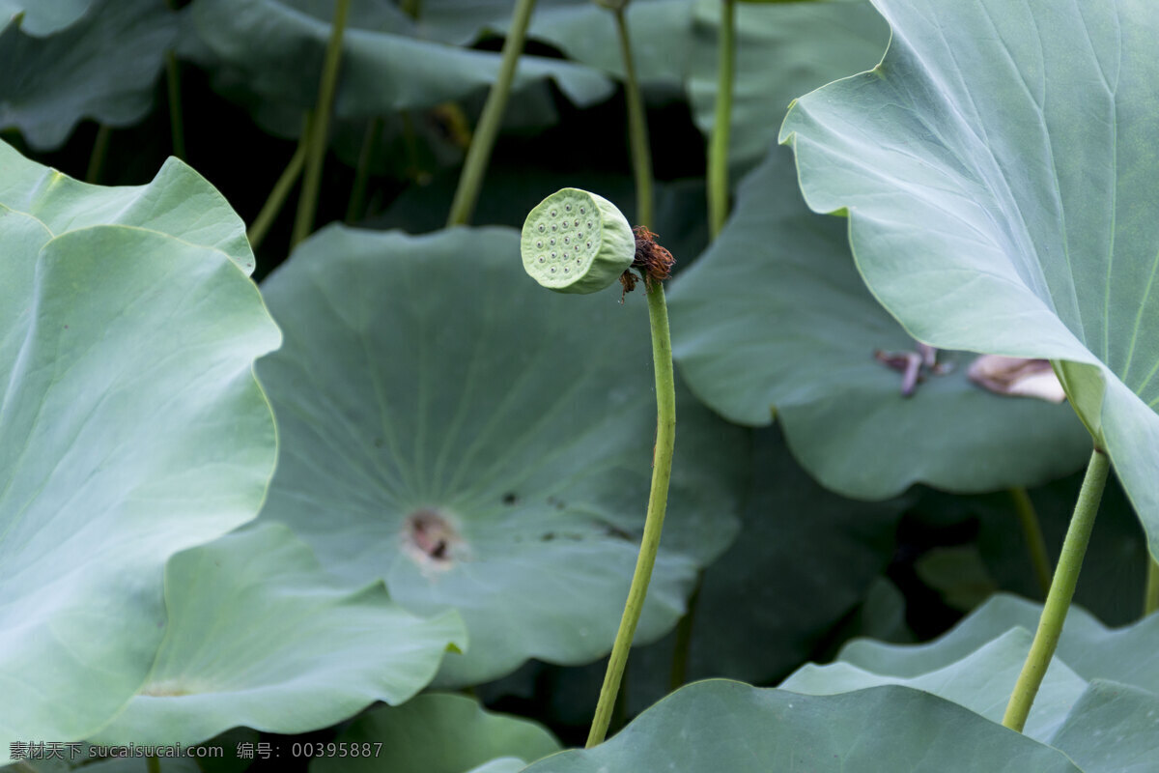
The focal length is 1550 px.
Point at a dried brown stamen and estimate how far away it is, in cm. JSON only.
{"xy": [647, 261], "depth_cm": 112.4}
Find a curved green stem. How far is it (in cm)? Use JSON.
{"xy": [654, 511], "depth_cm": 120.5}
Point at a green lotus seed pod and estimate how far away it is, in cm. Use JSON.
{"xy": [576, 243], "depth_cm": 108.8}
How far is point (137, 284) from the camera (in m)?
1.210
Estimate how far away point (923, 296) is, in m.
1.088
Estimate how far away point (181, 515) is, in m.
1.091
